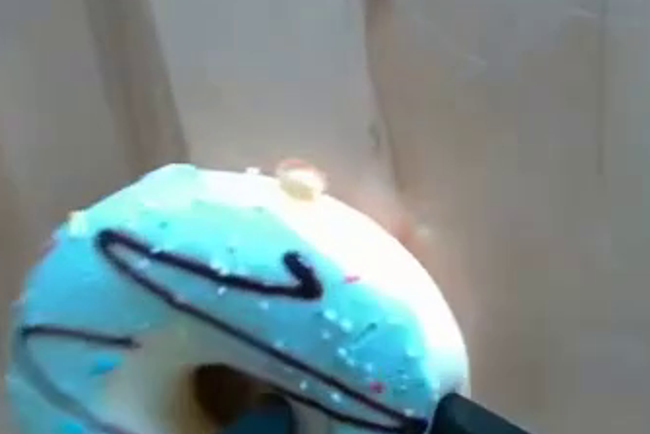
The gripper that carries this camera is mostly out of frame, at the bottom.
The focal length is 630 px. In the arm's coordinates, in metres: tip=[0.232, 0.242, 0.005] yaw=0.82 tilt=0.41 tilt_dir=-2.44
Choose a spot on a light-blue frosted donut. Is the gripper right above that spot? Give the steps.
Light-blue frosted donut: at (232, 378)
Spot straight below the gripper: (372, 418)
Offset right in the picture ≈ -0.023 m
Offset up in the picture ≈ 0.006 m
Picture right, in the arm's axes = (cos(yaw), sin(yaw)) = (cos(0.82), sin(0.82)) = (0.682, 0.731)
Picture up, in the arm's axes = (-sin(yaw), cos(yaw)) = (-0.731, 0.682)
Move = offset right × picture right + offset up × picture up = -0.023 × (0.682, 0.731) + 0.006 × (-0.731, 0.682) = (-0.020, -0.013) m
Goal = tip + move = (0.232, 0.242) + (-0.020, -0.013) = (0.212, 0.229) m
Distance to move = √((-0.020)² + (-0.013)²) = 0.024 m
Lined up (within 0.02 m)? 0.024 ≥ 0.02, so no
